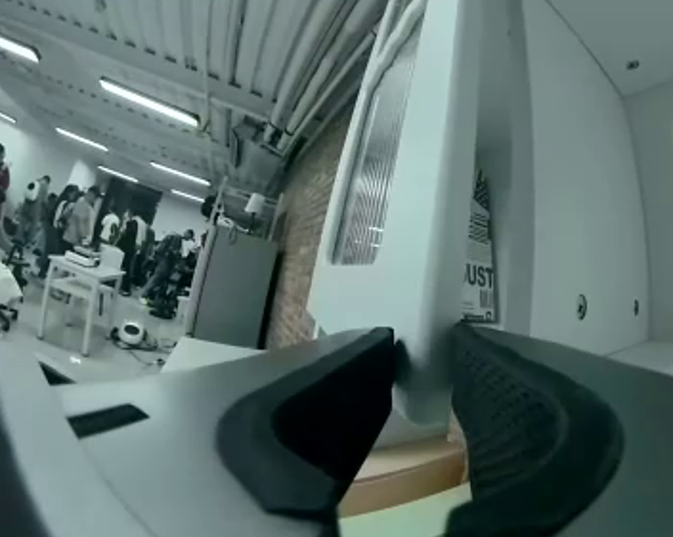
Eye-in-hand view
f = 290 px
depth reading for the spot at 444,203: 10.5 centimetres
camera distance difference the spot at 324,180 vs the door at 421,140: 169.5 centimetres
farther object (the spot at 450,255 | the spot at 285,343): the spot at 285,343
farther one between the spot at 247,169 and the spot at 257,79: the spot at 247,169
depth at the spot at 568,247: 12.9 centimetres
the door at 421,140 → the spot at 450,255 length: 5.3 centimetres
